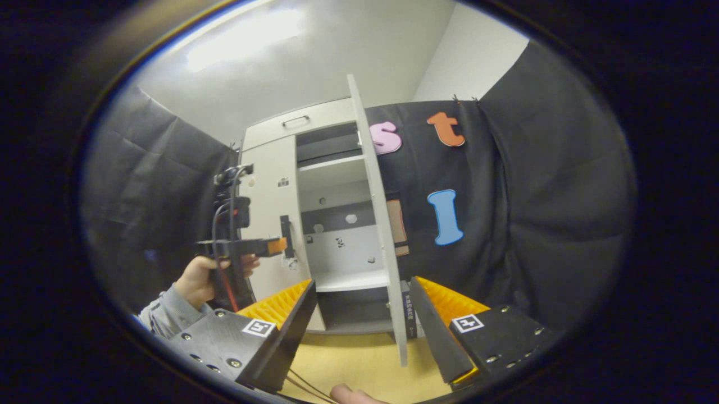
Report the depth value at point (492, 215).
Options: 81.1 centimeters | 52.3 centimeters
81.1 centimeters
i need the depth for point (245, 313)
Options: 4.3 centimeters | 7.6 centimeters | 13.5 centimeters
7.6 centimeters
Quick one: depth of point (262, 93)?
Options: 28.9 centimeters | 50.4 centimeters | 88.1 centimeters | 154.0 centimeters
154.0 centimeters
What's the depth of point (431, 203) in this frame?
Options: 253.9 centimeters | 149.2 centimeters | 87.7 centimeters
87.7 centimeters
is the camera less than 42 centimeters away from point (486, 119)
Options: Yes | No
No
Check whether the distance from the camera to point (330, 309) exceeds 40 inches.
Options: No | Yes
No
